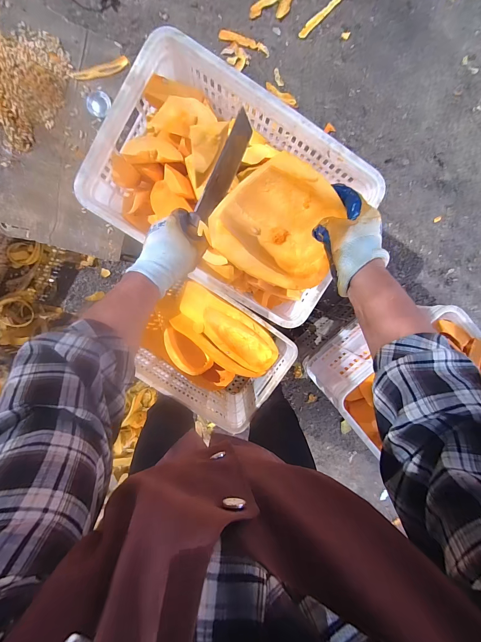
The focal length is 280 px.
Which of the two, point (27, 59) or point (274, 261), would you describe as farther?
point (27, 59)

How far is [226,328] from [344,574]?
863mm

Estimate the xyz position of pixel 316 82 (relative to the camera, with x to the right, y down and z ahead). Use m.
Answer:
(0.287, -0.898, 1.058)

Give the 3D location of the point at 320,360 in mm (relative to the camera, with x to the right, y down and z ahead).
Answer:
(254, 125, 887)

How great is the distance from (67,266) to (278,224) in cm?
102.0

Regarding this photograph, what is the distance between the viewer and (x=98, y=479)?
0.812 feet

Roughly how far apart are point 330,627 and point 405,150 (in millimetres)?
1419

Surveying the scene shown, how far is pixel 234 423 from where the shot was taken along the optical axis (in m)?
0.957

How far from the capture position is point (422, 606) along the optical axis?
15.5 cm

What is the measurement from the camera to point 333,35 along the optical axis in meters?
1.034

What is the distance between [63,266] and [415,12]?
5.388 ft

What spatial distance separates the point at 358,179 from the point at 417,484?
0.563 m

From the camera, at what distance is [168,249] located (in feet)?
1.261

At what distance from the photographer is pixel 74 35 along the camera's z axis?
756 millimetres

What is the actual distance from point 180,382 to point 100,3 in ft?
4.556

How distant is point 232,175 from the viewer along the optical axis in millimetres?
486

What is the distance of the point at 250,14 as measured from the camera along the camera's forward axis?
3.305 feet

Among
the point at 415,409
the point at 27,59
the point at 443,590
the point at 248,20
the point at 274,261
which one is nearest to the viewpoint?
the point at 443,590

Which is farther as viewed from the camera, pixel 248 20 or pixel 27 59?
pixel 248 20

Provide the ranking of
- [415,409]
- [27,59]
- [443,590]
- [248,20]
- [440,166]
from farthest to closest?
[440,166], [248,20], [27,59], [415,409], [443,590]

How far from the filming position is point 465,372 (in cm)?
27.1

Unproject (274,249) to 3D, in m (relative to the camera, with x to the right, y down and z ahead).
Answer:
(0.050, -0.103, 0.408)

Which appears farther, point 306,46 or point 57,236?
point 306,46
